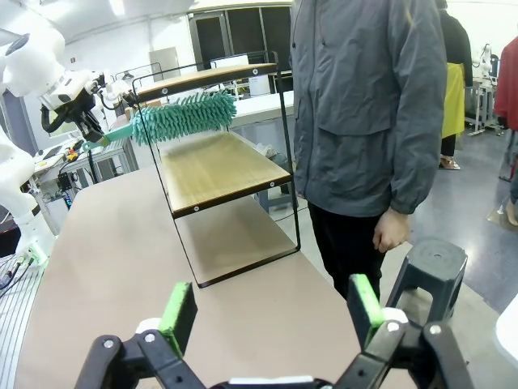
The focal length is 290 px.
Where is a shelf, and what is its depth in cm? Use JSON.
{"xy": [219, 166], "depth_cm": 56.6}
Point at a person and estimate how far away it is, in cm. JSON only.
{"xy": [364, 121], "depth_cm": 55.2}
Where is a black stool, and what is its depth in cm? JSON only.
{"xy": [429, 259], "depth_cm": 99.4}
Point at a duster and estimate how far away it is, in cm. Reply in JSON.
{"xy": [182, 117], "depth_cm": 73.0}
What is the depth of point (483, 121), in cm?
303.9
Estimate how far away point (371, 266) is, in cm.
76.9
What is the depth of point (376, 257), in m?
0.755
